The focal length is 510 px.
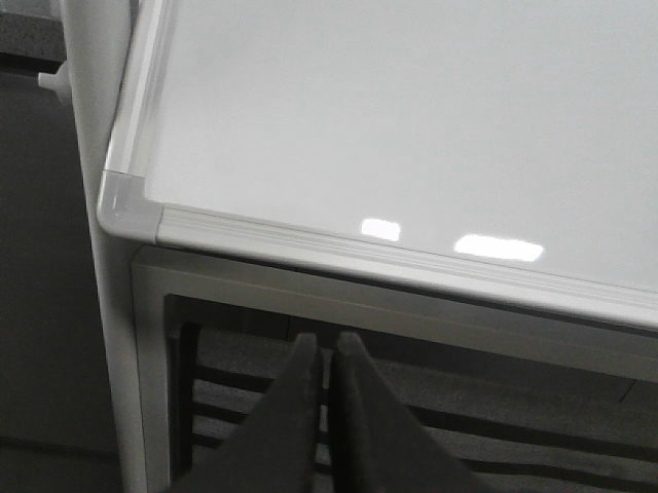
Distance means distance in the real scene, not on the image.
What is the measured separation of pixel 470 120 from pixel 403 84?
0.036 meters

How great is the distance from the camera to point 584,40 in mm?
239

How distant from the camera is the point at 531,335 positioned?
0.259 m

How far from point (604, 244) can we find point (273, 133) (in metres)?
0.164

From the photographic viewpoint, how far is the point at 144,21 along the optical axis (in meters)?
0.238

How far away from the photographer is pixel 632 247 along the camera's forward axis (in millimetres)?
240

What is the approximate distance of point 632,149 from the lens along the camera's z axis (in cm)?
23.9

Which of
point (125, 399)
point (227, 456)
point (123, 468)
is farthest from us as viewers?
point (123, 468)

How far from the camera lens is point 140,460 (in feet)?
1.317

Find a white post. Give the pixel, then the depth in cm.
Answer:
(87, 123), 24.0 cm

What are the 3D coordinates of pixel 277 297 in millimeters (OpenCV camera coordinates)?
(-28, 37, 265)

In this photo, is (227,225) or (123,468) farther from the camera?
(123,468)

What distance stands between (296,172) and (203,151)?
0.150ft

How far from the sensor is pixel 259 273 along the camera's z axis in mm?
249

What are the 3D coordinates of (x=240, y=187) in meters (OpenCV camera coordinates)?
(-0.043, -0.019, 0.242)

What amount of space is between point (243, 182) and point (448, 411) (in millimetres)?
213

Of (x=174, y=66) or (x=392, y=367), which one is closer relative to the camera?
(x=174, y=66)

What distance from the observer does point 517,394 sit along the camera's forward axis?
0.329 meters
